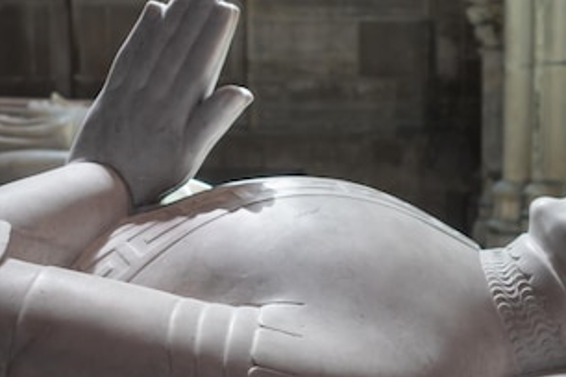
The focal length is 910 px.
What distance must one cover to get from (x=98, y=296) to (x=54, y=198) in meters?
0.38

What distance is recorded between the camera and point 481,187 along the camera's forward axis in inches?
267

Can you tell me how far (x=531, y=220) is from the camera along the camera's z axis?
1776 millimetres

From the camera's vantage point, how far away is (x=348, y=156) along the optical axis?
766 cm

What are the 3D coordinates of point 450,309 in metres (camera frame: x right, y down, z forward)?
(0.30, 0.21, 1.58)

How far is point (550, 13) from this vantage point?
5013 millimetres

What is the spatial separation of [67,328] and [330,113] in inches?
252

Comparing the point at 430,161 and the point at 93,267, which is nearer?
the point at 93,267

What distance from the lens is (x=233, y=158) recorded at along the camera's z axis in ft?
25.5

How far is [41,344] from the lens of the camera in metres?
1.43

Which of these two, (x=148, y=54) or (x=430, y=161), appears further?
(x=430, y=161)

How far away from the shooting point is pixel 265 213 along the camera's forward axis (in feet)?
5.58

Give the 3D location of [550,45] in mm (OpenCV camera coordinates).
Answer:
(1512, -816, 5020)

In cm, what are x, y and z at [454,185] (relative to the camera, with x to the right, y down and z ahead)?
(142, -2, 744)

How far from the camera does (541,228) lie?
1.72 meters

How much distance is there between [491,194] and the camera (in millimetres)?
5863

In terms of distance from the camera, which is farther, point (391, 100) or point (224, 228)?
point (391, 100)

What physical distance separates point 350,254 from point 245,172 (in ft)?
14.7

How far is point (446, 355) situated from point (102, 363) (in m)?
0.56

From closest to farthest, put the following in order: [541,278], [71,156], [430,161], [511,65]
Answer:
[541,278] → [71,156] → [511,65] → [430,161]

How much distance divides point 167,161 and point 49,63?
254 inches

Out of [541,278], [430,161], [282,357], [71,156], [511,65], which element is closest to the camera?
[282,357]

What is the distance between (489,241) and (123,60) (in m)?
3.96
